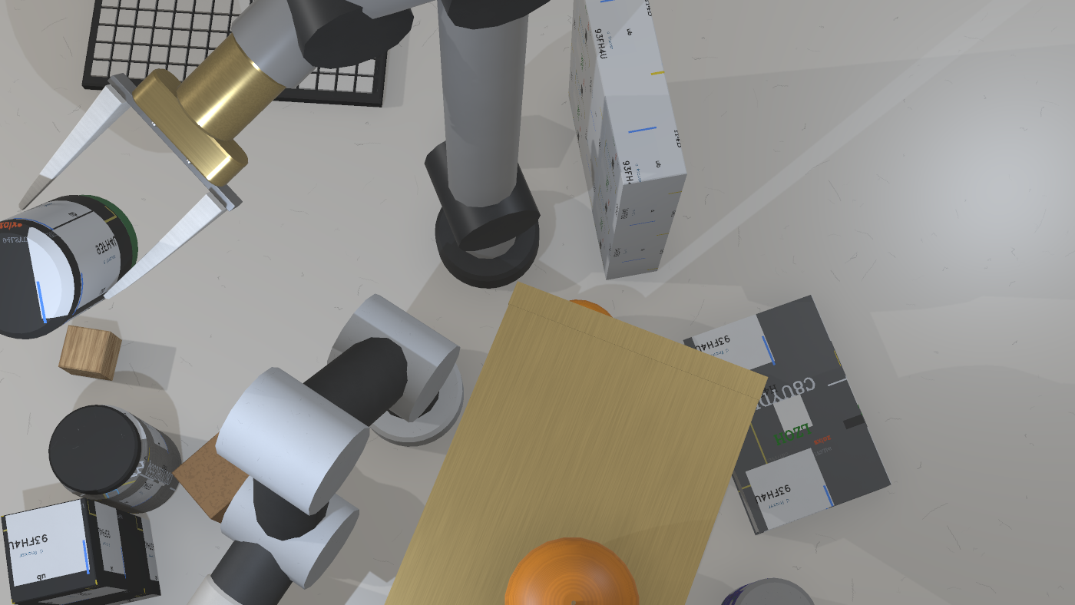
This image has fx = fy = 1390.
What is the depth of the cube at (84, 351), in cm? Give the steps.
True span ≈ 5.0 cm
Edges: (62, 346), (116, 359)
Span in the image = √((116 − 62)² + (359 − 346)²) = 56 px
Depth = focal length × true span ÷ span in the image = 1390 × 5.0 ÷ 56 = 124.1 cm
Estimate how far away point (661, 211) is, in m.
1.163
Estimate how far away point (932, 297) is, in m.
1.345
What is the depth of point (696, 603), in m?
1.273
